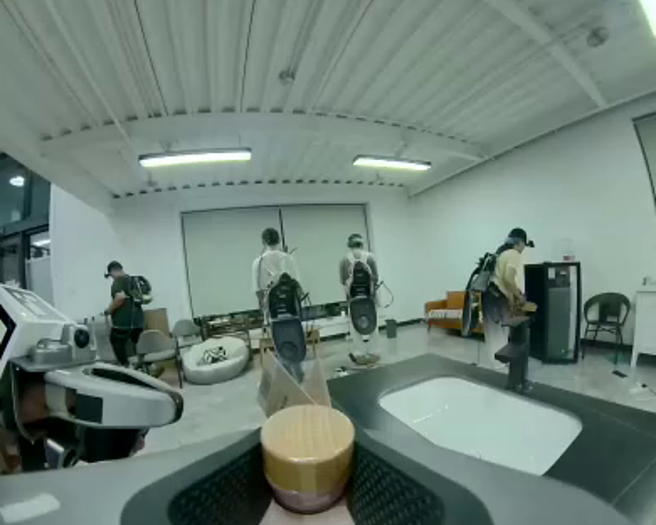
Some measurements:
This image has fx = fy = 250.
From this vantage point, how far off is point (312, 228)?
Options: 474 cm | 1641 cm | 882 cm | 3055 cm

474 cm

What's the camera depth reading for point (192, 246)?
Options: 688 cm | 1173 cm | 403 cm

403 cm

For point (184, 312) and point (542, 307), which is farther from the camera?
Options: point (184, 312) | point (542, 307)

point (184, 312)

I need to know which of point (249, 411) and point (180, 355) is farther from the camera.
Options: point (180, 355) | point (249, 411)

point (180, 355)

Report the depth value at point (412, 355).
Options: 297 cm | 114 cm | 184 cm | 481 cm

297 cm

